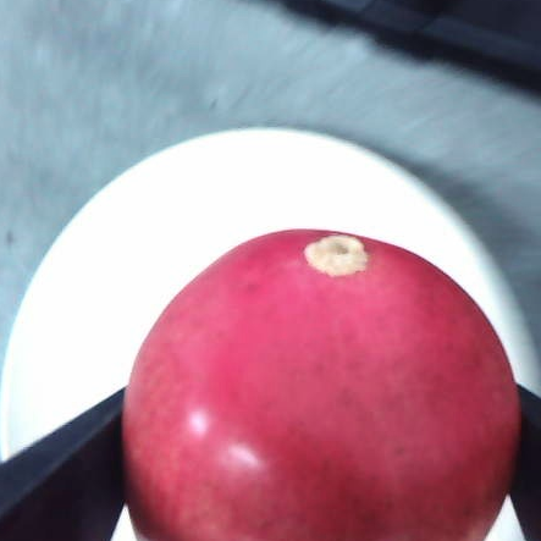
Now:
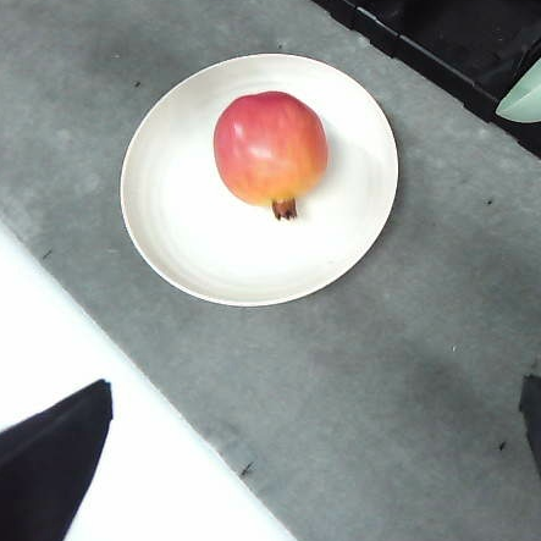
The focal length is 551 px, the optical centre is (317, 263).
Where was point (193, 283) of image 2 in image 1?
out of view
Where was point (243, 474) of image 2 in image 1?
out of view
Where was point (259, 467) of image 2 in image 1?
out of view
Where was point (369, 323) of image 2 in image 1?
out of view
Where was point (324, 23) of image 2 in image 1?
[278, 31]
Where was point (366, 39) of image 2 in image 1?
[367, 37]
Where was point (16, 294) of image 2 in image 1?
out of view
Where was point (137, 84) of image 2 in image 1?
[9, 238]
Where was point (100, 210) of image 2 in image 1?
hidden
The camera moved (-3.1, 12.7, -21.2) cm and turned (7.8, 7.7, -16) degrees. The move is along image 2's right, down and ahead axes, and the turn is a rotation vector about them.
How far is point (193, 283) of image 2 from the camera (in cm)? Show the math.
In image 1: out of view, so can't triangulate
Estimated depth ≈ 38.0 cm
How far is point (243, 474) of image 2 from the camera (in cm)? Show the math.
In image 1: out of view, so can't triangulate
Estimated depth ≈ 35.3 cm
